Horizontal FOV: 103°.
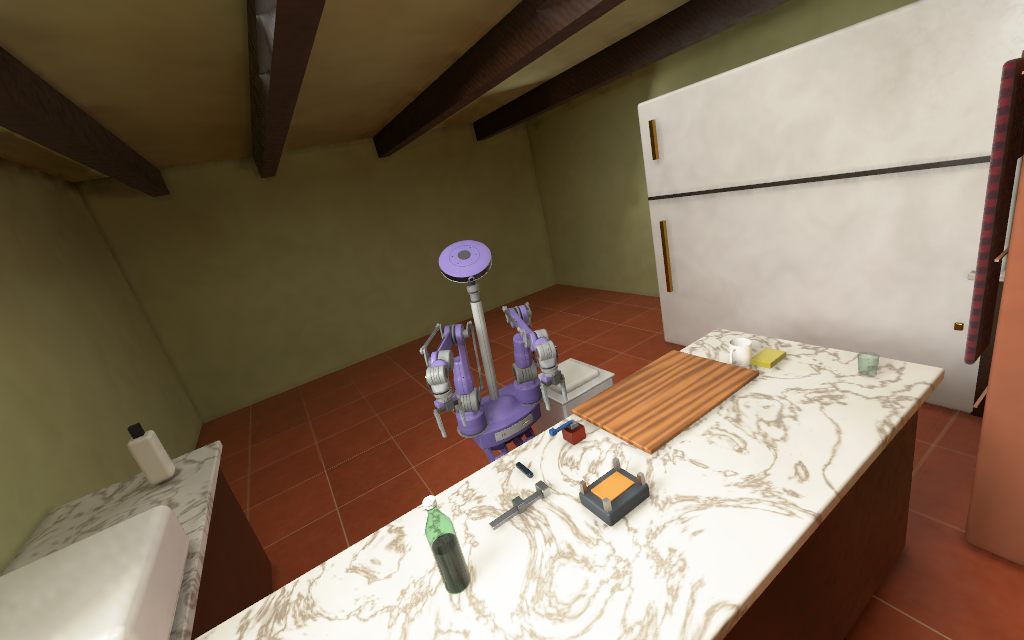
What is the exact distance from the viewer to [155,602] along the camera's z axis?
118.8cm

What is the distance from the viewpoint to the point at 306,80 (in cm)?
295.5

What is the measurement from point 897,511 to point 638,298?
4.355 meters

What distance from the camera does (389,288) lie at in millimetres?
6113

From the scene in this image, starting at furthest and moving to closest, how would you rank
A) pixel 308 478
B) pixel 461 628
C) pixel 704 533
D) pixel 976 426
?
pixel 308 478 → pixel 976 426 → pixel 704 533 → pixel 461 628

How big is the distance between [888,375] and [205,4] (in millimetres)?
3236

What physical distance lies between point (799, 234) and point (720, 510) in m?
2.556

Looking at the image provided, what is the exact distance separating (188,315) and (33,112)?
3.696 metres

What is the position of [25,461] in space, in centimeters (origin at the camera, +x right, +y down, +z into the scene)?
(-244.3, 71.1, 206.0)

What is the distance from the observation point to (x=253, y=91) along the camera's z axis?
274.3cm

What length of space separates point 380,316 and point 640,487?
5394 millimetres

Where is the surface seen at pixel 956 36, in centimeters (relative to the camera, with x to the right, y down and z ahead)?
(222.2, -141.7, 205.1)

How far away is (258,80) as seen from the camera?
237.6 cm

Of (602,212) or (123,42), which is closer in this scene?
(123,42)

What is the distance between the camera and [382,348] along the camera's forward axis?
6196 mm

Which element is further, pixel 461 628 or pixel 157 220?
pixel 157 220

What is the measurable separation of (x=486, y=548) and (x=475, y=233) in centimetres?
586.3

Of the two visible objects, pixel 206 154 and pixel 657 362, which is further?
pixel 206 154

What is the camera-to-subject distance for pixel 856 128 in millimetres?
2488

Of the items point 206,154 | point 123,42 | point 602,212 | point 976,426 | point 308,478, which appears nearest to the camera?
point 123,42

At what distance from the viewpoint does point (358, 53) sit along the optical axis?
2.697 meters

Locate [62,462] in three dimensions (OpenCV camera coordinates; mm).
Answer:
(-2548, 808, 2325)

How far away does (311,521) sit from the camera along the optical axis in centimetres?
295.7
